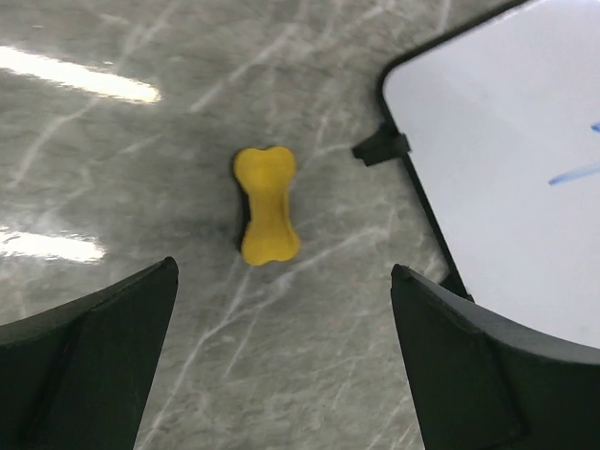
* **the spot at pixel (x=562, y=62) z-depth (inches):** 8.0
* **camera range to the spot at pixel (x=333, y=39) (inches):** 9.4
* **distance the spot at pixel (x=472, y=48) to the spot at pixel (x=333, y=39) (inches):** 3.3
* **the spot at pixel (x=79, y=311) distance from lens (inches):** 3.6
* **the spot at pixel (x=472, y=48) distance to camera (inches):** 8.3
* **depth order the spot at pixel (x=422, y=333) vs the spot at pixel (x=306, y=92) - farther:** spot at pixel (x=306, y=92)
